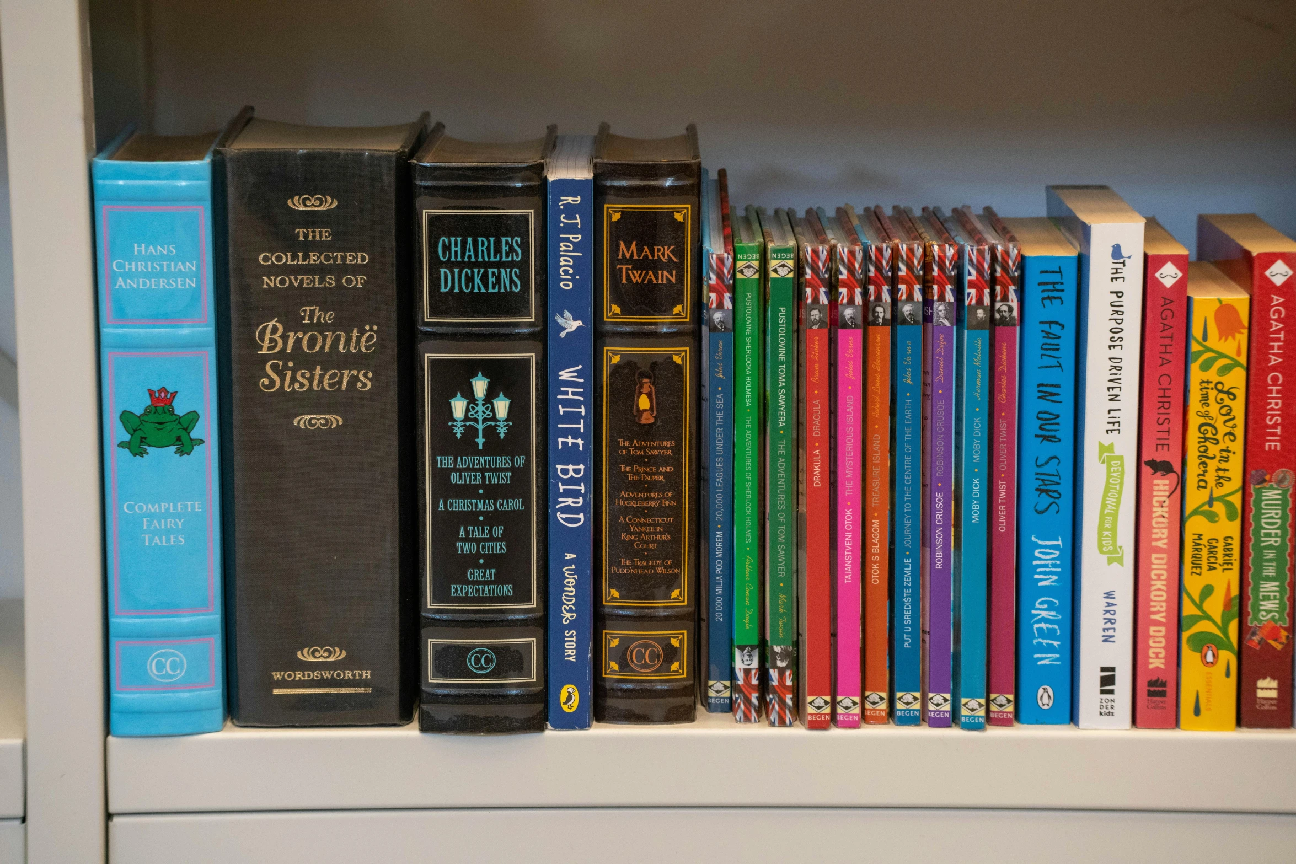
Prompt: Say the depth of the dark blue paperback spine at pixel [569, 432].
Response: 637 millimetres

Prompt: Is the spot at pixel [746, 280] less than 300 millimetres from the camera?
Response: no

Prompt: I'd like the distance from the camera to the white book spine at pixel [1107, 475].
Response: 642 millimetres

